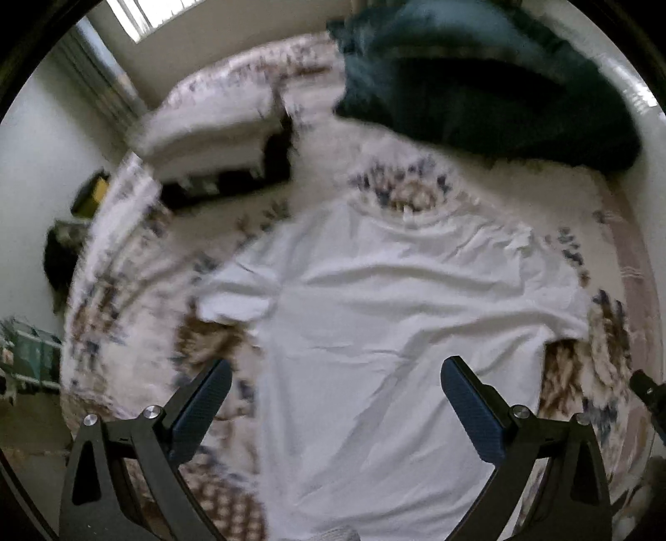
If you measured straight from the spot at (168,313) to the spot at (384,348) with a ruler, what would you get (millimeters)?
Approx. 376 mm
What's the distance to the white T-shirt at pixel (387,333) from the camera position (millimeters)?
Approx. 339 mm
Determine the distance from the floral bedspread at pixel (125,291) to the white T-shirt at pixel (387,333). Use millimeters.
Approx. 550 mm
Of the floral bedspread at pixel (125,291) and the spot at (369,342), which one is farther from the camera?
The floral bedspread at pixel (125,291)
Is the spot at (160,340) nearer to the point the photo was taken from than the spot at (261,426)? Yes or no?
No
